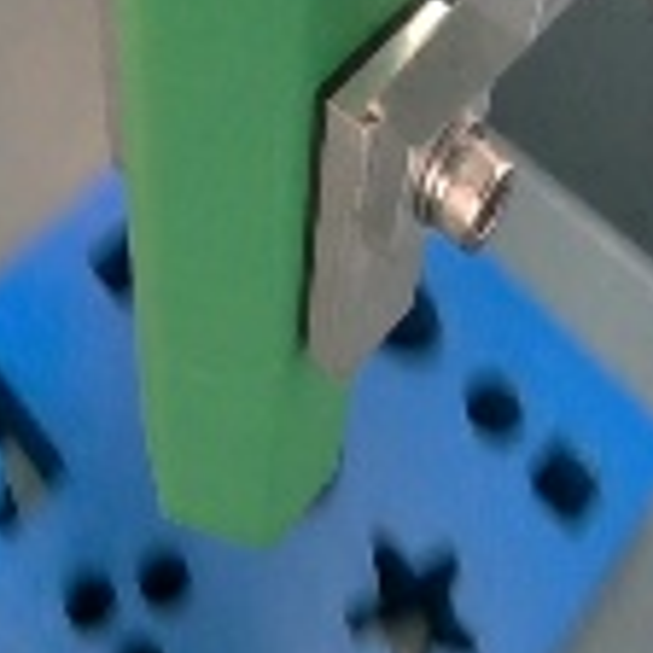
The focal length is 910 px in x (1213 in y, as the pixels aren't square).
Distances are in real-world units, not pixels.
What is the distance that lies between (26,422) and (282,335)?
24.2 centimetres

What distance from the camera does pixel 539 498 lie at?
372 mm

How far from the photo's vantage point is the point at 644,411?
362 millimetres

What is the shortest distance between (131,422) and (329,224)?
0.231 m

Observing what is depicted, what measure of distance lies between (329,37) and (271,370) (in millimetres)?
41

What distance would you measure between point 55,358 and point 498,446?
0.177 metres

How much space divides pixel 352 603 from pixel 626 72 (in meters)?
0.228

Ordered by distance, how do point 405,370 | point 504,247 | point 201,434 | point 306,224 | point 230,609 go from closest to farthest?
point 306,224 → point 201,434 → point 230,609 → point 405,370 → point 504,247

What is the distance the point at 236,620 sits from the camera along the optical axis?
0.308 meters

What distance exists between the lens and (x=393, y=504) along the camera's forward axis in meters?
0.333

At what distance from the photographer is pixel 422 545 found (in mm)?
328

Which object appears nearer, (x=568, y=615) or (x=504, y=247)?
(x=568, y=615)

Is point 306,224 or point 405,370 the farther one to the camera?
point 405,370

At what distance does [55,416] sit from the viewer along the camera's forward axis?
1.088 ft

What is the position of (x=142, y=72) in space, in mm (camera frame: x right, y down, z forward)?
(-23, -23, 111)

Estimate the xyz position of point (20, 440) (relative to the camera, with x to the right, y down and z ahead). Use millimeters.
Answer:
(-127, 35, 364)

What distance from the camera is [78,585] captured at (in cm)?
31.0

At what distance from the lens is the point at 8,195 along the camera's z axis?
43.1cm

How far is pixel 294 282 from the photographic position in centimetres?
12.6

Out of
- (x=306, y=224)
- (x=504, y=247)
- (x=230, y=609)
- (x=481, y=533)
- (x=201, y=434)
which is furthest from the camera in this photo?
(x=504, y=247)

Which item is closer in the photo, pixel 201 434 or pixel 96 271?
pixel 201 434

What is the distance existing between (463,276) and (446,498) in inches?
2.98

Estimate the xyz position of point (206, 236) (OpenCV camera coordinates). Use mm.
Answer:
(-16, -9, 123)
